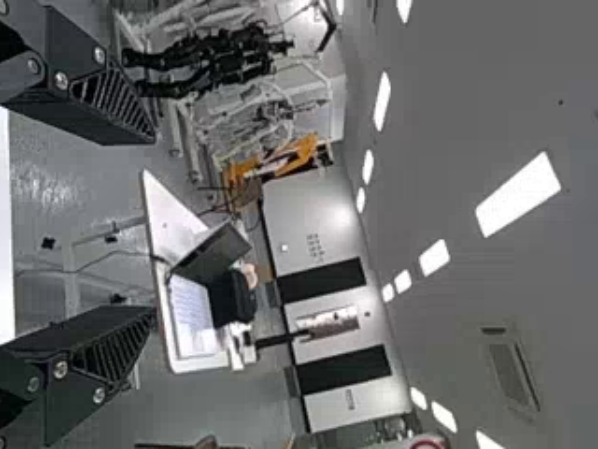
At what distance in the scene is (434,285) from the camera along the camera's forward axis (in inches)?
225.41

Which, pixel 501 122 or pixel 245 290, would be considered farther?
pixel 501 122

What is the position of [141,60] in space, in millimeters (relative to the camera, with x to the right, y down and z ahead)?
(-1192, -1234, 3018)

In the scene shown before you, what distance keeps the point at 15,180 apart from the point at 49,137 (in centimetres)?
44.6

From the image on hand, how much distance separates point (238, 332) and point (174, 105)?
333.3cm

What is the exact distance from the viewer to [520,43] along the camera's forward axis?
264.3 centimetres

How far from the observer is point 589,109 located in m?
2.196

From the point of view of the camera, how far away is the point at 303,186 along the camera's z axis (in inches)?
325.16

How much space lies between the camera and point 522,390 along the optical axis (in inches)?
147.43

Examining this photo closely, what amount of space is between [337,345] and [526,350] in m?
5.443

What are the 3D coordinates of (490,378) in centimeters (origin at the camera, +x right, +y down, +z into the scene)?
(210.5, 170.0, 448.0)

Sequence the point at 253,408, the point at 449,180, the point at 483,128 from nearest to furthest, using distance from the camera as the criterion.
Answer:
1. the point at 483,128
2. the point at 449,180
3. the point at 253,408

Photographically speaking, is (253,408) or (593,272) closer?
(593,272)

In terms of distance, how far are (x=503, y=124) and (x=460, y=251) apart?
1792mm

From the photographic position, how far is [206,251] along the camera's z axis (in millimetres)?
1238

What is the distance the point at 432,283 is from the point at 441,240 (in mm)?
1016

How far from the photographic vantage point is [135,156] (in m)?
3.201

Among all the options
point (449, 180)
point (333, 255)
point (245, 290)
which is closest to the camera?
point (245, 290)

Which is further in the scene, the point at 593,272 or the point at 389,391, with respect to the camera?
the point at 389,391

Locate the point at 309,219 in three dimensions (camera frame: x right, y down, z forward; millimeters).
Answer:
(202, -94, 8259)

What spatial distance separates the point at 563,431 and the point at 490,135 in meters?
2.436

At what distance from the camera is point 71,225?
6.872 ft

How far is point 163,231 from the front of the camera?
124.2cm
